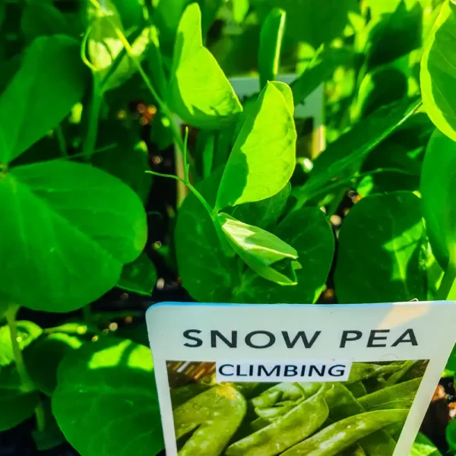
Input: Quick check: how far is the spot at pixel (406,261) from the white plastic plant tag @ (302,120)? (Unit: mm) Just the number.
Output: 75
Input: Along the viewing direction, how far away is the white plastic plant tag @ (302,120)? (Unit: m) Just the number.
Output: 0.311
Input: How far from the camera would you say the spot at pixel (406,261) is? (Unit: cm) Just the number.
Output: 26.3
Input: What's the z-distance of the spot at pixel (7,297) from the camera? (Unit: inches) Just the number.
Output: 9.8
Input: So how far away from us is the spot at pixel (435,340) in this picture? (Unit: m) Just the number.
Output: 0.231
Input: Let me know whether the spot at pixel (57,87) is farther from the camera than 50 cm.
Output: No
